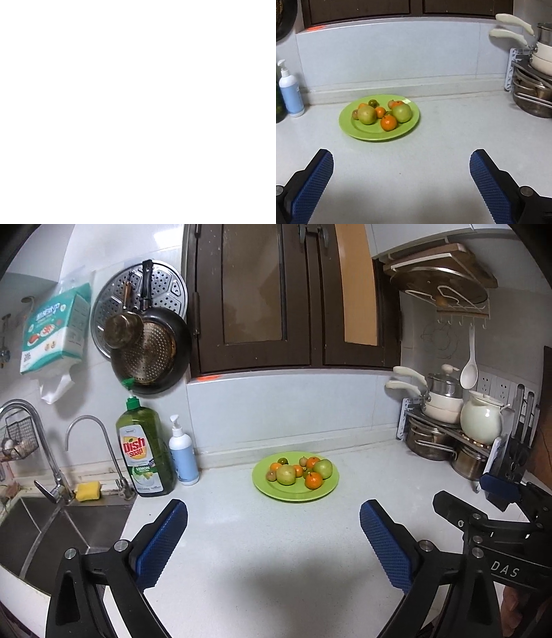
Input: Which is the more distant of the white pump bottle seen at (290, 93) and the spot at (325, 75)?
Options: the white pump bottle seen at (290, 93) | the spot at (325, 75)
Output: the spot at (325, 75)
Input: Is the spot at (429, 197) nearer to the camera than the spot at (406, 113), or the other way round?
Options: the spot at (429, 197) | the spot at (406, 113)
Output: the spot at (429, 197)
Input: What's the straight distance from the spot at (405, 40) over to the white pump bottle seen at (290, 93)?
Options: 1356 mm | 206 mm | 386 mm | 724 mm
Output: 386 mm
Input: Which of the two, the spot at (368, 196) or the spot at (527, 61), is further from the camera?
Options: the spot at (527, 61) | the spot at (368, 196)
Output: the spot at (527, 61)
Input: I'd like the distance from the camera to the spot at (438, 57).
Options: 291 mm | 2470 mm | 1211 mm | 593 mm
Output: 593 mm
